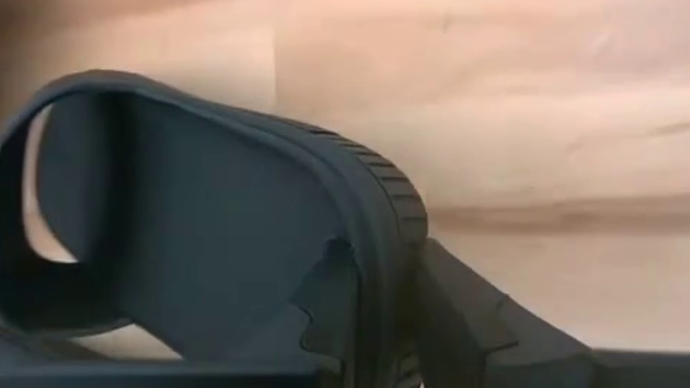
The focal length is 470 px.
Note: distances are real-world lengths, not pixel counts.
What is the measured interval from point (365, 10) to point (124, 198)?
5.35 inches

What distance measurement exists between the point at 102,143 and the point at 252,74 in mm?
78

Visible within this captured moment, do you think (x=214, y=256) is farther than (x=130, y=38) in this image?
No

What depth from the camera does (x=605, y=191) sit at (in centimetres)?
18.3

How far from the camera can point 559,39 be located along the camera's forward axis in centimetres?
18.8

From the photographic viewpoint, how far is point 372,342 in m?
0.090

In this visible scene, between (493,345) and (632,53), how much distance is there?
0.165 metres

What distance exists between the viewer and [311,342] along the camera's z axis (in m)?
0.062

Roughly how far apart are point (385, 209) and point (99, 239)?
16.3 cm

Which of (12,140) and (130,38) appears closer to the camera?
(12,140)

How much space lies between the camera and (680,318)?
0.175m

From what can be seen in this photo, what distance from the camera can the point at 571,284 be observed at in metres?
0.188

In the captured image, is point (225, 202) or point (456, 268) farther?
point (225, 202)

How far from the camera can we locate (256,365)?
36mm

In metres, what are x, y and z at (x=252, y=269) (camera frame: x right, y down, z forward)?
(-0.031, 0.025, 0.157)

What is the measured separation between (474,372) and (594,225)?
5.56 inches

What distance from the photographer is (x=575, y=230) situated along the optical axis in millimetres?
187

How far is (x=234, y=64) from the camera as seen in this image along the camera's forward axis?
0.789 feet

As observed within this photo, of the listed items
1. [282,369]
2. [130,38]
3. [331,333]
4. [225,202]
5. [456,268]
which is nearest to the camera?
[282,369]

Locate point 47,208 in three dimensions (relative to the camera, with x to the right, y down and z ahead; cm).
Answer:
(-14.4, 0.7, 22.7)

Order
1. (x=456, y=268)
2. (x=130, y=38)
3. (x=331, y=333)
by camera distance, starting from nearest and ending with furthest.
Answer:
1. (x=331, y=333)
2. (x=456, y=268)
3. (x=130, y=38)

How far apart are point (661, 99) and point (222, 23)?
7.96 inches

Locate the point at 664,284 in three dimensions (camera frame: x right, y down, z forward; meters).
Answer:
(0.119, 0.034, 0.177)
